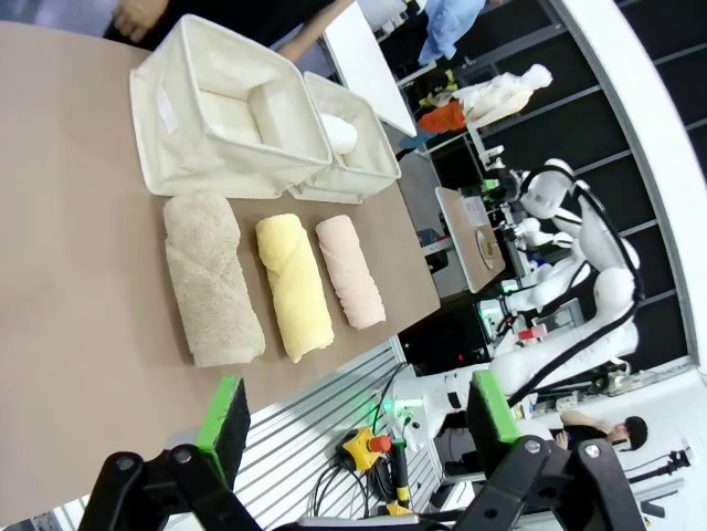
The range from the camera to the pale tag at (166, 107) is 44.2 centimeters.
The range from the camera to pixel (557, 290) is 179.4 centimeters.
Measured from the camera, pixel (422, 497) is 103.2 centimeters away.
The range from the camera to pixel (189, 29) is 45.6 centimeters.
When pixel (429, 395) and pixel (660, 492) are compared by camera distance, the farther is pixel (660, 492).
